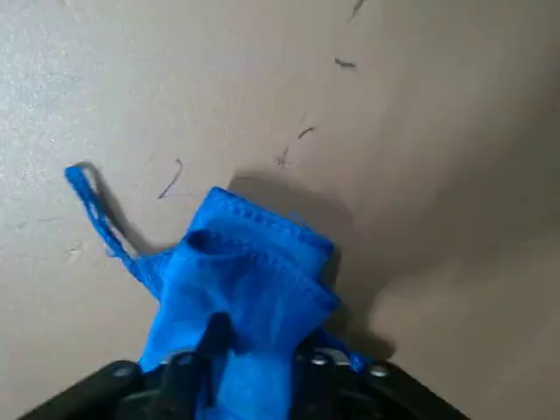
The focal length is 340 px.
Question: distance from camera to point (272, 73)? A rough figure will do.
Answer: 12 cm

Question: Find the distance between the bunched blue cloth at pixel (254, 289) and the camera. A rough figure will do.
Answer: 14 cm

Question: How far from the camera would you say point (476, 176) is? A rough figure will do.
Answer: 14 cm

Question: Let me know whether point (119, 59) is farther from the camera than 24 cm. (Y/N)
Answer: N

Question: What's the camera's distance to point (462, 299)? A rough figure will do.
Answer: 17 cm

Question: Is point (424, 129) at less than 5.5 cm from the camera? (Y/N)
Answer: N

